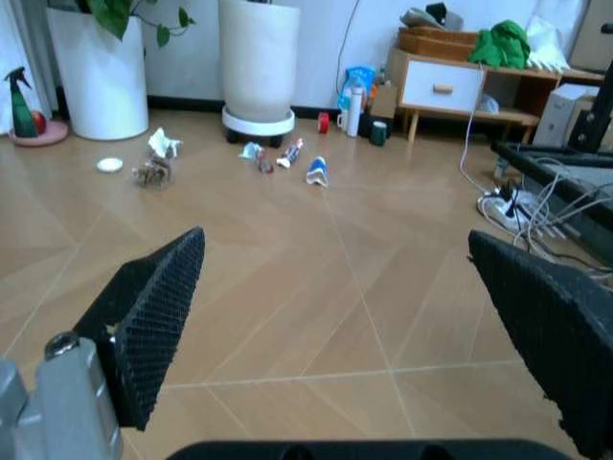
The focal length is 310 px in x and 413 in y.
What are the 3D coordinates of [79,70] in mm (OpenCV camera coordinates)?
(-989, -525, 1328)

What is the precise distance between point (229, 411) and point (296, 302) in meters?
0.291

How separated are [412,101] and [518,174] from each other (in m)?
0.652

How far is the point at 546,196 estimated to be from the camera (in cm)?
124.2

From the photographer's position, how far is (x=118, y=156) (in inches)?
52.88

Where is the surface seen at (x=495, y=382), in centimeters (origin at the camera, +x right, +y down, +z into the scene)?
(44.1, 26.3, 69.9)

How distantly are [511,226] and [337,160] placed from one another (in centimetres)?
80.2

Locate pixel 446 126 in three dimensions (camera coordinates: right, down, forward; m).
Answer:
(1.076, -0.590, 2.307)

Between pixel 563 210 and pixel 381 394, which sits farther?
pixel 563 210

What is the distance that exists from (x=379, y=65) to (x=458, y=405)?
178.8 cm

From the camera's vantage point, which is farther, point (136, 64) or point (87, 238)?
point (136, 64)

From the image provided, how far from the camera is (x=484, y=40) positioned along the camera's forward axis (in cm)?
188.4

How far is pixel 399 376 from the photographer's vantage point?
68.6cm

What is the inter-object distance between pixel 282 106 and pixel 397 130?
93.5cm

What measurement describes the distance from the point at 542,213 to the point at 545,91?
105.5 centimetres

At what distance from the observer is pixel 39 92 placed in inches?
56.76

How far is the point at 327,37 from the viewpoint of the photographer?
6.333 ft

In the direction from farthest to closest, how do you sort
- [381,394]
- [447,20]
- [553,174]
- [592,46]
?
[592,46] > [447,20] > [553,174] > [381,394]

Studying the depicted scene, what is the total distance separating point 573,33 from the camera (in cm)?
211.6

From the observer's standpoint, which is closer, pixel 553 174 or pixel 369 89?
pixel 553 174

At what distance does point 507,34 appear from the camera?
72.63 inches

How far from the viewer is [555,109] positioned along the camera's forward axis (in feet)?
5.905

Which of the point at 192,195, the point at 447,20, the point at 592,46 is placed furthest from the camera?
the point at 592,46
